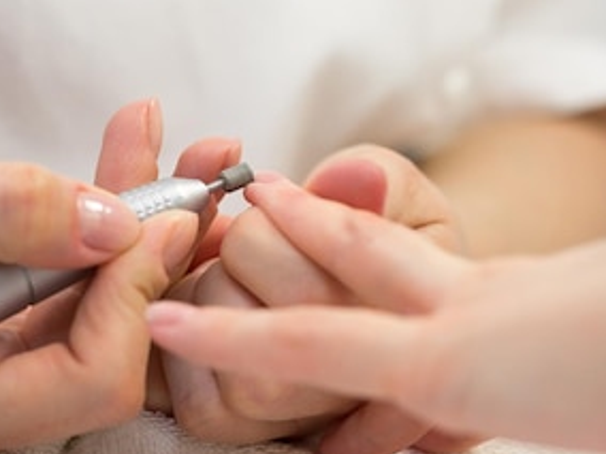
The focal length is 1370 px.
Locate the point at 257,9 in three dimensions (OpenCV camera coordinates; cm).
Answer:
(-2, -10, 64)

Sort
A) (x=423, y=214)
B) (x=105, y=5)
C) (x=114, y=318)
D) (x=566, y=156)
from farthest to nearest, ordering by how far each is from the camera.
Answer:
(x=566, y=156), (x=105, y=5), (x=423, y=214), (x=114, y=318)

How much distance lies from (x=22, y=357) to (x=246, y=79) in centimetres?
28

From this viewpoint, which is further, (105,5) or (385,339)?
(105,5)

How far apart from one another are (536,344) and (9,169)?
153 mm

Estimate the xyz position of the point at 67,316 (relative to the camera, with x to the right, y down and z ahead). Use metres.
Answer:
(-0.07, 0.03, 0.43)

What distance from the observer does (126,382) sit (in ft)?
1.29

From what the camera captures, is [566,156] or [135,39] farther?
[566,156]

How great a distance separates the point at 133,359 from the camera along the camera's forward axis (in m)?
0.40

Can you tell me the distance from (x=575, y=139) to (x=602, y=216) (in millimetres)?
54

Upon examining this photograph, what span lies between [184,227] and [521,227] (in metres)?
0.32

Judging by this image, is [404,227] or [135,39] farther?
[135,39]

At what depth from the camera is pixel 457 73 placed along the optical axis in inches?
30.4

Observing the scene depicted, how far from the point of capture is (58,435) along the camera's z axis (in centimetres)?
40

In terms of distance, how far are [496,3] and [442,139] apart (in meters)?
0.08

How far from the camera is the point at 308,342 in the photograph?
36cm

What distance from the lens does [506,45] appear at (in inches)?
33.2

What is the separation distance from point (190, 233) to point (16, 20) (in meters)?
0.20

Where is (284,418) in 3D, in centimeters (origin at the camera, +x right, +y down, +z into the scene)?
(-1, 6, 43)

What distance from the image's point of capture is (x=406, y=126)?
0.75 meters

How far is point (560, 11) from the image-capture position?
0.86m

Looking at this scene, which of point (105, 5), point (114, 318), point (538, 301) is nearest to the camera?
point (538, 301)

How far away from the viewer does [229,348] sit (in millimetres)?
370
